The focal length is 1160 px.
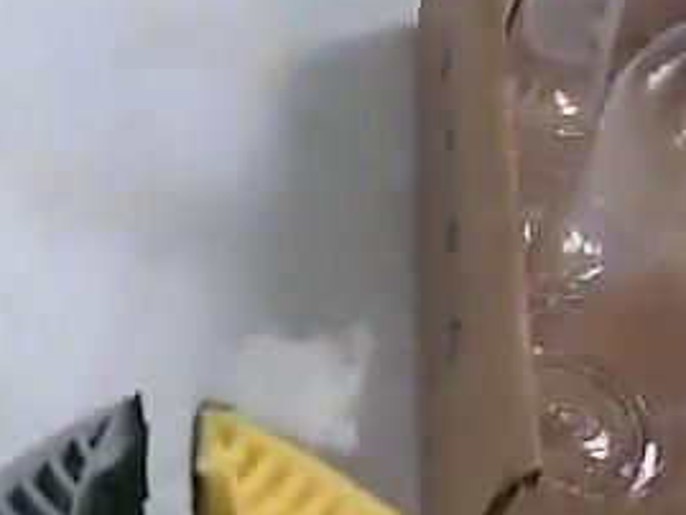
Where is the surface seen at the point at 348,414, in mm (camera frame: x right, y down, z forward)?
(1, 30, 223)

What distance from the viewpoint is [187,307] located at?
22.7cm

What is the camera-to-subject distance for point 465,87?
22.7 centimetres

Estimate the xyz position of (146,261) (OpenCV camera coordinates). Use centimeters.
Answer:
(-3.9, 0.1, 23.0)

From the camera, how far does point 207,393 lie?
0.719ft

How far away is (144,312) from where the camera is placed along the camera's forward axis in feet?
0.734

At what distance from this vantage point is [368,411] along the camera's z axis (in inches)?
8.84

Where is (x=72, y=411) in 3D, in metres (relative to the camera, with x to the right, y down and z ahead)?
(-0.049, 0.028, 0.210)

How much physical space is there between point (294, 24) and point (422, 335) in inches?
3.50

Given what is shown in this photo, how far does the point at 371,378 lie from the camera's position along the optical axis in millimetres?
228

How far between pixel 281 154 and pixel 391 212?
2.7cm

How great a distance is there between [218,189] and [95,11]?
0.059 m

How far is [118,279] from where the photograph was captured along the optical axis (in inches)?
8.89

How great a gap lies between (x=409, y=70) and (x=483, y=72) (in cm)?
6.4

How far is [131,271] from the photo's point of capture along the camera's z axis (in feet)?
0.747

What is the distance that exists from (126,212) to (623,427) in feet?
0.342

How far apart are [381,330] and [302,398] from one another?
0.023 metres

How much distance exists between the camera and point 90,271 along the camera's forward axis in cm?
22.5
